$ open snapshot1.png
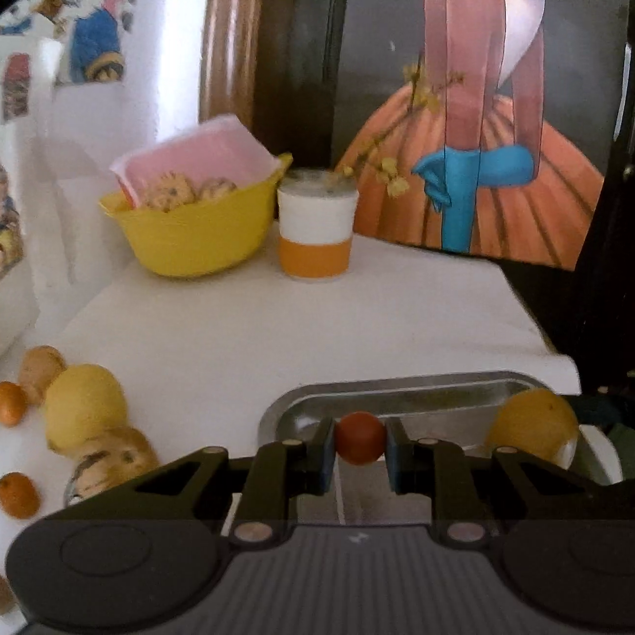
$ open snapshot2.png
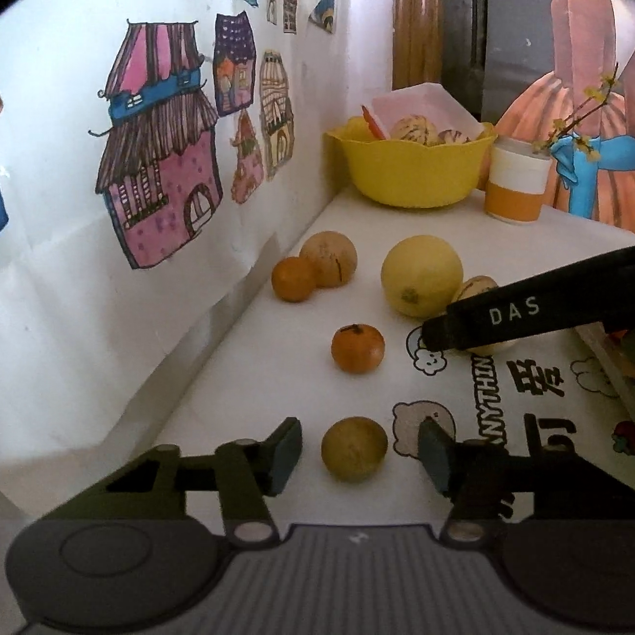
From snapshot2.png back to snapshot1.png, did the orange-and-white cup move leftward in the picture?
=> yes
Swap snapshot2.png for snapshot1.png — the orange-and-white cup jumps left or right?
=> left
